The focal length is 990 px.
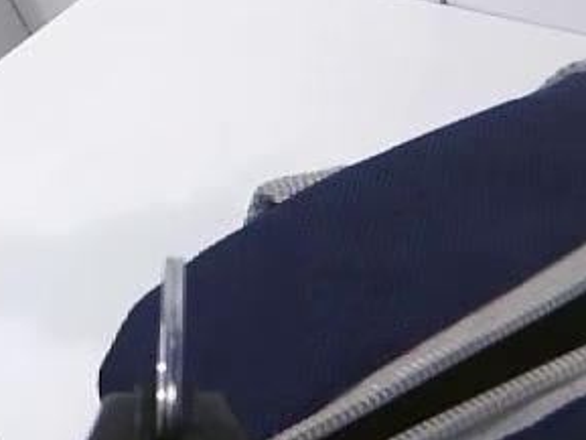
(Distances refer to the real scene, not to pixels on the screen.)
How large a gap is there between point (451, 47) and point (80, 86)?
0.284 metres

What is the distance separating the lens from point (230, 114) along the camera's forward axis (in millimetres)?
668

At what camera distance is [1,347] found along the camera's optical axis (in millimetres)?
567

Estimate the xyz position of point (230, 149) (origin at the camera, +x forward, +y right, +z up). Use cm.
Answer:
(64.0, -4.0, 4.6)

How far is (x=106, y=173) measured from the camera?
66.1 centimetres

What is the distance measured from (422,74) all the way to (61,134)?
0.262m

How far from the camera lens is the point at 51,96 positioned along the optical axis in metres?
0.759

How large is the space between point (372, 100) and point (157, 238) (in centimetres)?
15.9

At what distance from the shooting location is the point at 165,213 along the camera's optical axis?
612 mm

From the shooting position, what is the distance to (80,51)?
79.5 centimetres

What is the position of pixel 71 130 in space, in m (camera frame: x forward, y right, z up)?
(0.714, -0.161, 0.065)

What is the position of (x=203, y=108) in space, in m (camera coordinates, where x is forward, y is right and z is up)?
(0.683, -0.061, 0.077)

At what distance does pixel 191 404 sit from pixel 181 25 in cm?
69.2

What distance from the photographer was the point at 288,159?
2.016ft

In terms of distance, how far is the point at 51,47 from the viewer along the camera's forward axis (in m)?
0.816

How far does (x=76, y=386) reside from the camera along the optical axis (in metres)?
0.526

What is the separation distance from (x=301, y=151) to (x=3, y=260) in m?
0.204
